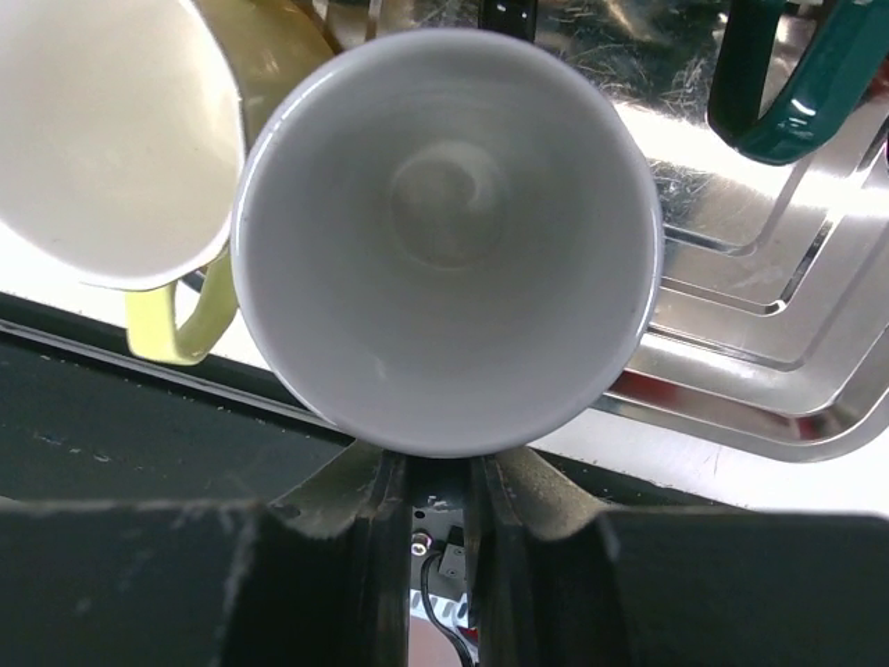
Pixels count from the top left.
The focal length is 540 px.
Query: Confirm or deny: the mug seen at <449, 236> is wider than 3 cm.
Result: Yep
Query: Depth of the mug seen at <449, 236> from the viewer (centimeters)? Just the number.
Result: 13.0
